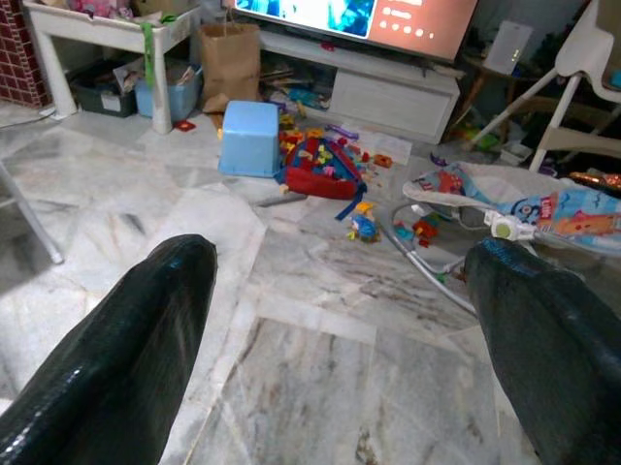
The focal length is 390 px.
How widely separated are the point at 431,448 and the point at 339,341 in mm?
314

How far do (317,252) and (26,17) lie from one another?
139.5 cm

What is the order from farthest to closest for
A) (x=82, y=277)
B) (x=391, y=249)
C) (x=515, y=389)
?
(x=391, y=249)
(x=82, y=277)
(x=515, y=389)

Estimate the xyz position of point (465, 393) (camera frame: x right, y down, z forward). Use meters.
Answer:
(0.387, 0.415, 0.966)

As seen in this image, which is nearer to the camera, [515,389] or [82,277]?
[515,389]

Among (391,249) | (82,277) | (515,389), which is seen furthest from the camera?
(391,249)

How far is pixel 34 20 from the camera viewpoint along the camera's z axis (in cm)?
141.6

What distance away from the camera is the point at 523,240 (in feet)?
3.395

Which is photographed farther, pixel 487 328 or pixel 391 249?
pixel 391 249

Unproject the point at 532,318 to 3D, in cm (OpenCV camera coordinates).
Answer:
(4.2, 1.7, 7.3)

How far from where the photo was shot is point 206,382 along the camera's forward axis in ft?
2.874

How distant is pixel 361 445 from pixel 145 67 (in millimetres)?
1602

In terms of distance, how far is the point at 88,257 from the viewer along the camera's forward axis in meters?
1.085

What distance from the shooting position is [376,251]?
1.301 m

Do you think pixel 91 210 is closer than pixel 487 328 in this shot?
No

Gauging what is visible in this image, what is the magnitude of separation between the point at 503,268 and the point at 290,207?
1.331 m

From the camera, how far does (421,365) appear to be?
100.3cm

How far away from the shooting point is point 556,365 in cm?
6.7

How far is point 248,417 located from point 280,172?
0.932 m

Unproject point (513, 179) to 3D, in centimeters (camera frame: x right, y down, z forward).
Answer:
(71.7, -16.9, 136.5)

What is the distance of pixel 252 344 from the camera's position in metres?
0.963

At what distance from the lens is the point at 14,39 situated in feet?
4.764

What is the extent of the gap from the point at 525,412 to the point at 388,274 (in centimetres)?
117.5
